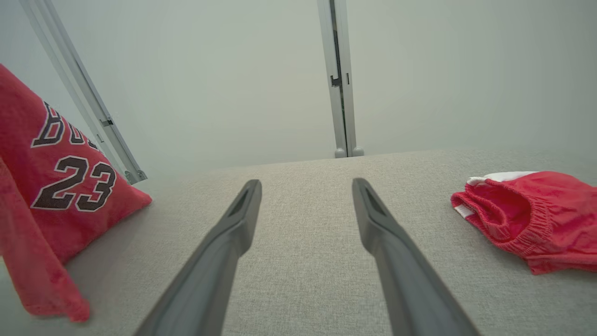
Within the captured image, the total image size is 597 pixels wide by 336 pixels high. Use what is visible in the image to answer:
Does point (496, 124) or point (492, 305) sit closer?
point (492, 305)

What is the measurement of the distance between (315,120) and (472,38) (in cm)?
51.3

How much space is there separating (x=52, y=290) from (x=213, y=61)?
753 mm

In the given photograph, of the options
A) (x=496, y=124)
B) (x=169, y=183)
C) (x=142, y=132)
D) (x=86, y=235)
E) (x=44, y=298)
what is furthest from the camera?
(x=142, y=132)

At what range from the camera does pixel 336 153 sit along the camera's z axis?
2.890 feet

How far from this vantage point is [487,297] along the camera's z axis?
20.7 centimetres

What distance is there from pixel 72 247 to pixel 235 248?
479mm

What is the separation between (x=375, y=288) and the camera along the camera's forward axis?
23.5cm

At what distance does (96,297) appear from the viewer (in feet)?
0.98

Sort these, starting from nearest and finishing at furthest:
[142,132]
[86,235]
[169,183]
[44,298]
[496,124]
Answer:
[44,298] → [86,235] → [169,183] → [496,124] → [142,132]

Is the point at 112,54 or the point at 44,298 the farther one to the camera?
the point at 112,54

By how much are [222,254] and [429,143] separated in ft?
2.84

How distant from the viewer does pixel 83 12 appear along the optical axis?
31.19 inches

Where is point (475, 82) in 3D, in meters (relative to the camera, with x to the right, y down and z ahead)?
(0.532, -0.253, 0.670)

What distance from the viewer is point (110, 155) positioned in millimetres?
961

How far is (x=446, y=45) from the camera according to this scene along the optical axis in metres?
0.64

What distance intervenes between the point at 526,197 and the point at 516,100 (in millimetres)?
663

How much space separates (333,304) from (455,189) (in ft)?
0.83

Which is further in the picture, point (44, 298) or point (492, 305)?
point (44, 298)

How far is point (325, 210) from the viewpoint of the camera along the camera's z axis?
1.154 feet

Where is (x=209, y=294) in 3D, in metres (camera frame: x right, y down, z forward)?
(-0.023, 0.034, 0.060)

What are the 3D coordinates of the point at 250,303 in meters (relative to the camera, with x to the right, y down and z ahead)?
(-0.051, 0.148, 0.249)

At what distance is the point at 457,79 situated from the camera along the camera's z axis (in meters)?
0.68
